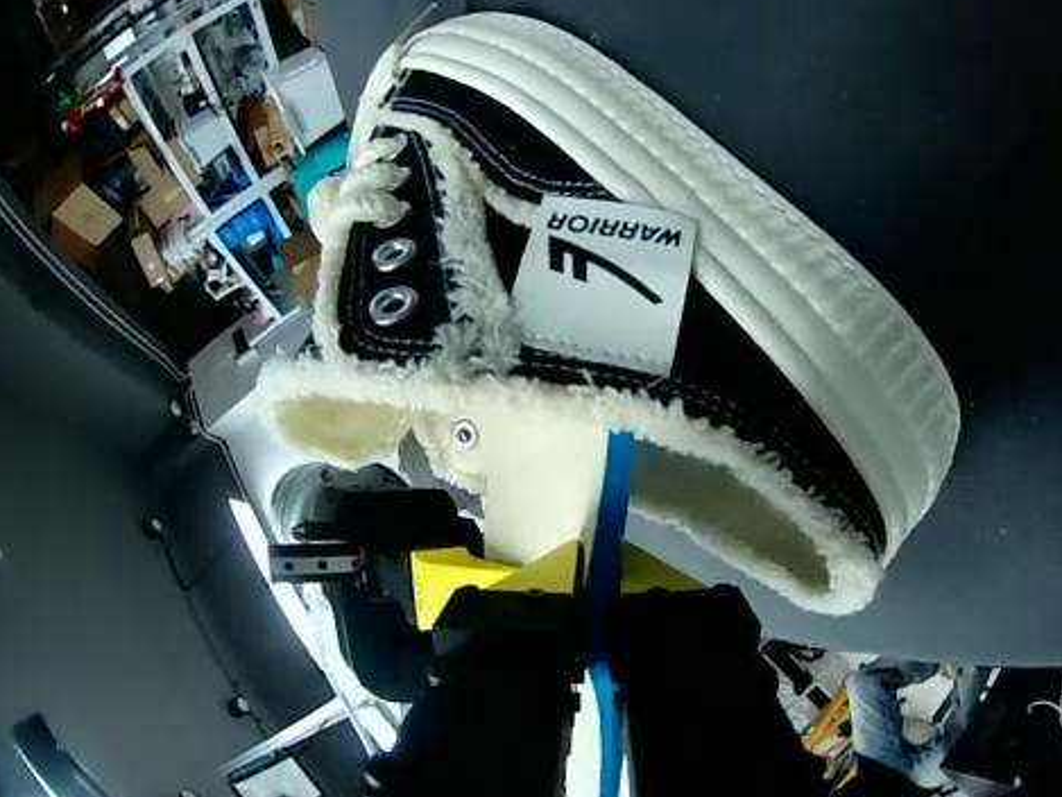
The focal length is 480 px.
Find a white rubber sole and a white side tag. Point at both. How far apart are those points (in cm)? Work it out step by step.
White rubber sole: at (841, 338), depth ≈ 8.7 cm
White side tag: at (598, 290), depth ≈ 9.4 cm
Offset across the image ≈ 5.0 cm
Depth offset = 9.4 - 8.7 = 0.7 cm
Total distance = √(offset across the image² + depth offset²) = √(5.0² + 0.7²) = 5.0 cm
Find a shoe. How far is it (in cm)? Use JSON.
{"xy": [795, 415], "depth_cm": 8.5}
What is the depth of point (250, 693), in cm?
172.2
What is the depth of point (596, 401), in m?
0.086
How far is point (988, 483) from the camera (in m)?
0.088
